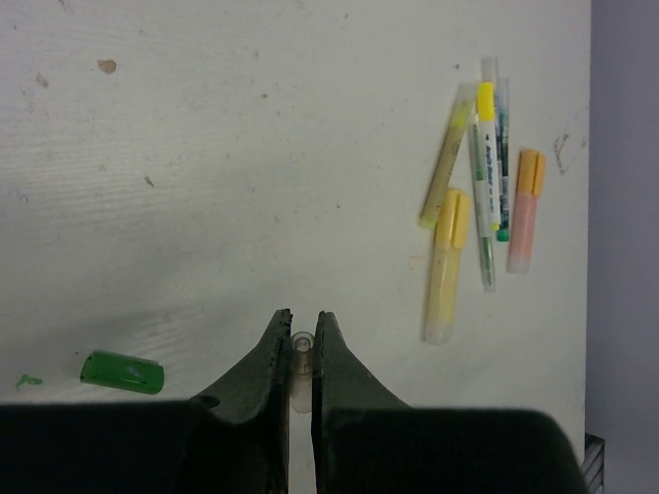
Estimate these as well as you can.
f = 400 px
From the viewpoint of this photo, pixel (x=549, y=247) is 44 centimeters away.
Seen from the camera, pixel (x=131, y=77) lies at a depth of 16 centimeters.
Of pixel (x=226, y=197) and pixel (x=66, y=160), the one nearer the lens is pixel (x=66, y=160).
